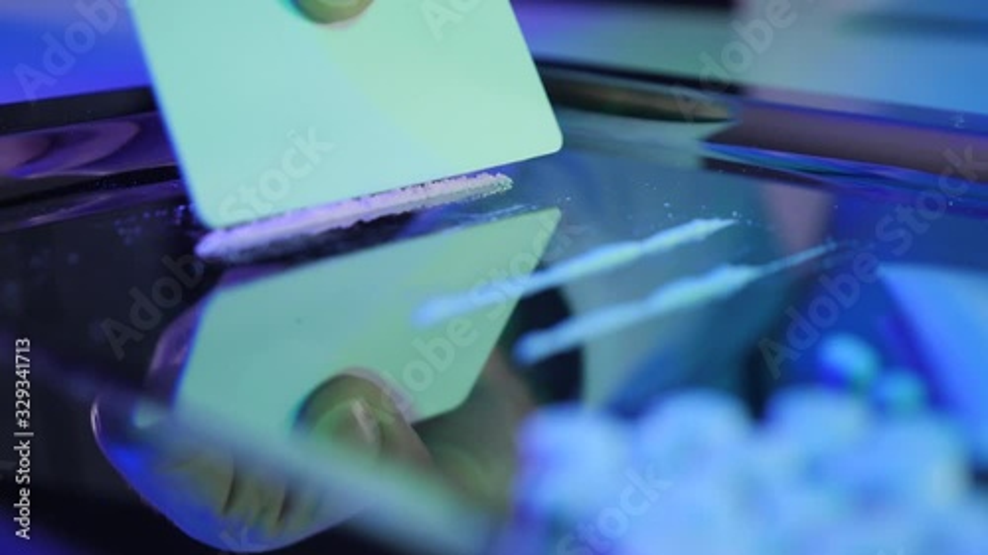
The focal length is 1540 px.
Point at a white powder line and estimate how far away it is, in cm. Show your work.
Location: (570, 271)
Edges: (415, 318), (732, 220)
Size in pixels = √((732 − 415)² + (318 − 220)²) = 332 px
True size ≈ 4.6 cm
Distance from the camera = focal length × true size / size in pixels = 1540 × 4.6 / 332 = 21.3 cm
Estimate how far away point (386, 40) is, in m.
0.25
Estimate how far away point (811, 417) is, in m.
0.18
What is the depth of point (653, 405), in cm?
17.8
